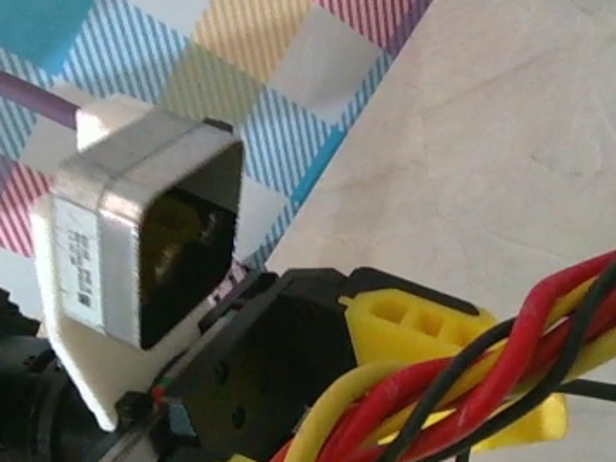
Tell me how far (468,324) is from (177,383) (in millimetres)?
81

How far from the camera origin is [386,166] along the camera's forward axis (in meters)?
0.59

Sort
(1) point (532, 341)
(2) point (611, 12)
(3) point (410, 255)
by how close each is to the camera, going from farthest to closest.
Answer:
(3) point (410, 255) > (2) point (611, 12) > (1) point (532, 341)

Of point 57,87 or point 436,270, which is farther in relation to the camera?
point 57,87

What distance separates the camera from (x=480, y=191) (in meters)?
0.48

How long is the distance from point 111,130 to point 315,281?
3.27 inches

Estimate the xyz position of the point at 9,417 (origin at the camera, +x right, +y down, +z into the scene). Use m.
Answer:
(-0.093, 0.058, 0.201)

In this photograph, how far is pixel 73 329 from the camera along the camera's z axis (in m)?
0.16

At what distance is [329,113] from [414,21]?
4.72 inches

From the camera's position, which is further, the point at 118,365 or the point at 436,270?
the point at 436,270

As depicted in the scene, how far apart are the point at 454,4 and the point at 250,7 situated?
18.0 centimetres

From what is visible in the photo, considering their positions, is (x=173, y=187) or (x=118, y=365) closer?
(x=173, y=187)

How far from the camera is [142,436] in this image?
162 mm

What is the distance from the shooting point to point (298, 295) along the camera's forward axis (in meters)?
0.20

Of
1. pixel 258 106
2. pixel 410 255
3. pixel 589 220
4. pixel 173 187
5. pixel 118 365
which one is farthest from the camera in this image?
pixel 258 106

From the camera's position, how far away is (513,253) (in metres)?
0.43

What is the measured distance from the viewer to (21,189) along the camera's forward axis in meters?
0.64

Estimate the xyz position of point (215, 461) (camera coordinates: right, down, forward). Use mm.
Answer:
(-23, 57, 161)

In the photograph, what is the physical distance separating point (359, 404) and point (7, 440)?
0.538ft

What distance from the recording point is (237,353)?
0.18 m

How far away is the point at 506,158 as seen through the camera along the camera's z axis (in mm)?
473

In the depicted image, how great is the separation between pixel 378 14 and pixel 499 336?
647 mm

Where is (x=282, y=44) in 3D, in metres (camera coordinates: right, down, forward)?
(-0.025, -0.176, 0.667)
